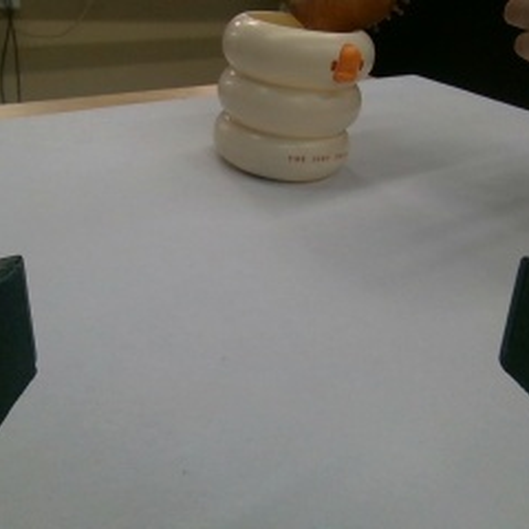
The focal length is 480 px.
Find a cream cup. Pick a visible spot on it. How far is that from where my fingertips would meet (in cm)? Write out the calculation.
Where the fingertips would meet: at (258, 273), depth ≈ 11.2 cm
Cream cup: at (289, 56), depth ≈ 29.5 cm
Ahead = object depth − fingertip depth = 29.5 − 11.2 = 18.3 cm
Right of the fingertips ≈ 3.6 cm
Down from the fingertips ≈ -13.1 cm
Total distance = √(ahead² + right² + down²) = √(18.3² + 3.6² + (-13.1)²) = 22.8 cm
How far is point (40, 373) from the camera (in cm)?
18.3
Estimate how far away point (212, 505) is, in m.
0.15
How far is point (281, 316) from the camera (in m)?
0.22
